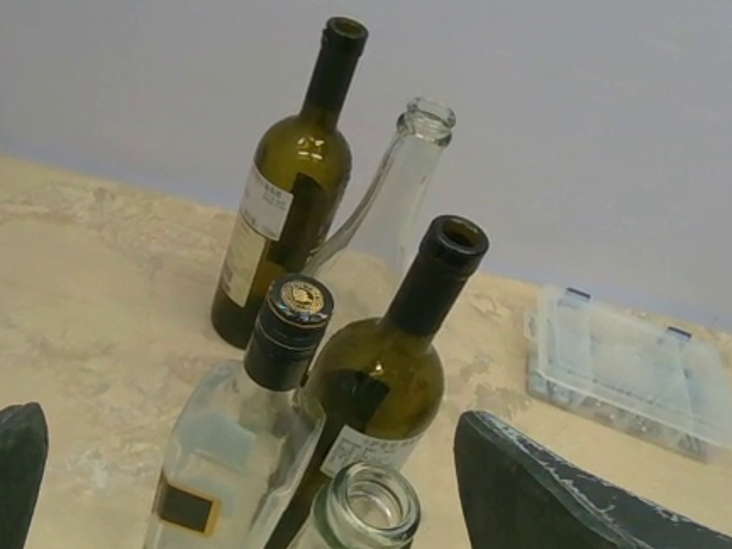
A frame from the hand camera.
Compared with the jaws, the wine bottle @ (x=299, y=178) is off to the right.
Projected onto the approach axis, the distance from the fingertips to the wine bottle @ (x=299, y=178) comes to 14 inches.
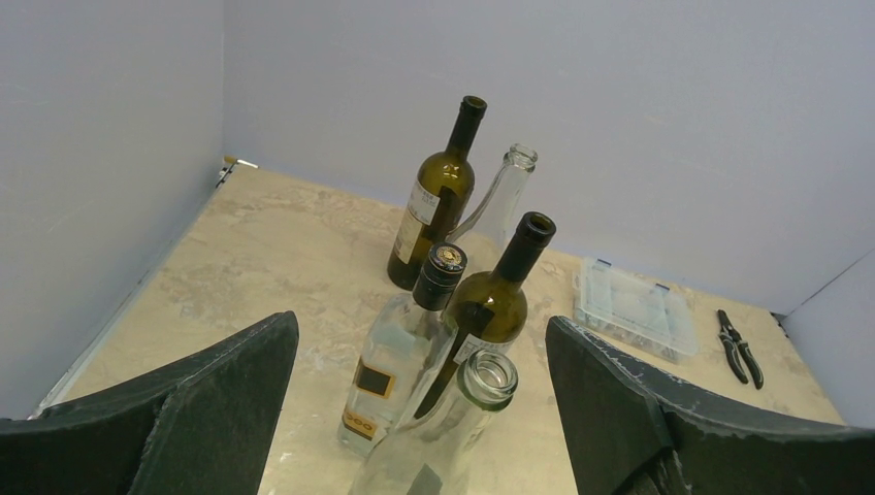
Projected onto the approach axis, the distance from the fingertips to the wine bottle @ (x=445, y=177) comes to 14 inches.
